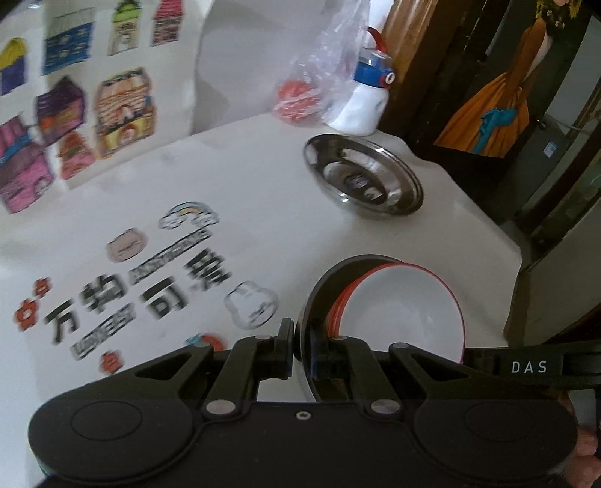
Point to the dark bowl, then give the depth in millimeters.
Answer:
(319, 296), 151 millimeters

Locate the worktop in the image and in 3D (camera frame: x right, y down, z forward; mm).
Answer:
(262, 180), at (-49, -95, 332)

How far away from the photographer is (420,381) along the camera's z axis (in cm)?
6.8

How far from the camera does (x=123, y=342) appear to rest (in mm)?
183

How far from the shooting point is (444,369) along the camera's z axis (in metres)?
0.076

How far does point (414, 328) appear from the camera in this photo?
0.163m

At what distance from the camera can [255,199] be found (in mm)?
309

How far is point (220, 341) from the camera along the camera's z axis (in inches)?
8.20

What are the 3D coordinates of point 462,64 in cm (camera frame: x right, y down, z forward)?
(42.2, -51.3, 51.7)

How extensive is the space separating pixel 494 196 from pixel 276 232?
5.321 ft

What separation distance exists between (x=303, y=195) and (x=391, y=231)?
116mm

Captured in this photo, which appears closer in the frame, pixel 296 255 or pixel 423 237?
pixel 296 255

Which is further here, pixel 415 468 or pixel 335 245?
pixel 335 245

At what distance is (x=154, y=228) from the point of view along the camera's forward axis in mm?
253

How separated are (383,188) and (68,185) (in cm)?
41.5

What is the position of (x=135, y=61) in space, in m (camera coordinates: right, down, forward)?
(-0.187, -0.220, 0.214)

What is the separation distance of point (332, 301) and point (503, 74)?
0.963m

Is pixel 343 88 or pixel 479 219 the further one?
pixel 479 219

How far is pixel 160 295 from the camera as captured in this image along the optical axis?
0.709 feet
